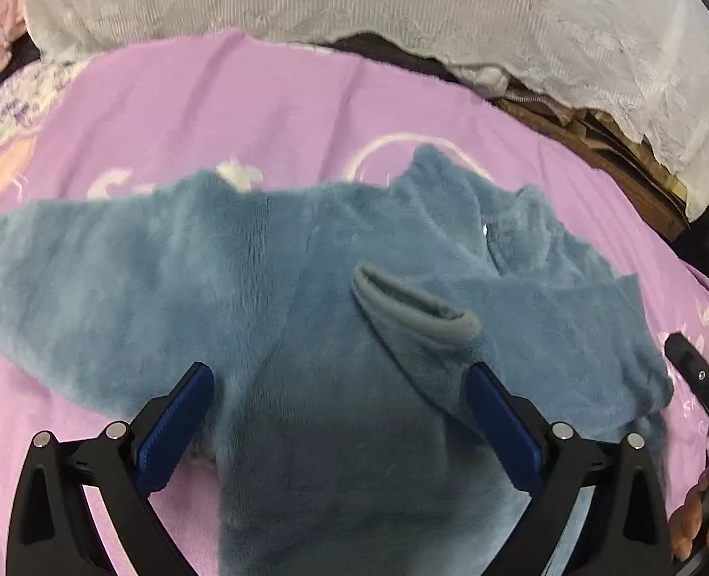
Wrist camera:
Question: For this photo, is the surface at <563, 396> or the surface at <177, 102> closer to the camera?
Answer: The surface at <563, 396>.

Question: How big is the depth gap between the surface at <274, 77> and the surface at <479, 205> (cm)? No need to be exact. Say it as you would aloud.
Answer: Five centimetres.

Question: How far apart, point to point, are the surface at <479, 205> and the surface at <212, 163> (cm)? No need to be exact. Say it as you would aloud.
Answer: Twenty centimetres.

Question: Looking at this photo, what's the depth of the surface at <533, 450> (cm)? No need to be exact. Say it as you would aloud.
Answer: Seven centimetres.

